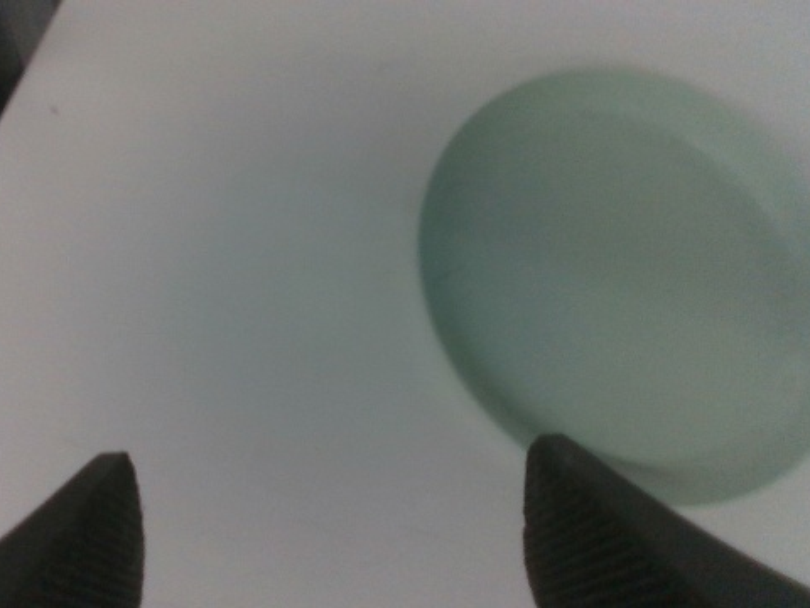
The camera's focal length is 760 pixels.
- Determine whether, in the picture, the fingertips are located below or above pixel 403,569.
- Above.
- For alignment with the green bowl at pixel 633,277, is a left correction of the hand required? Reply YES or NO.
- NO.
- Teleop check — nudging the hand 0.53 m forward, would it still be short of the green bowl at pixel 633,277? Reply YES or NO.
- NO.
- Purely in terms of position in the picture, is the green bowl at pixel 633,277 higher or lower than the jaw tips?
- Higher.
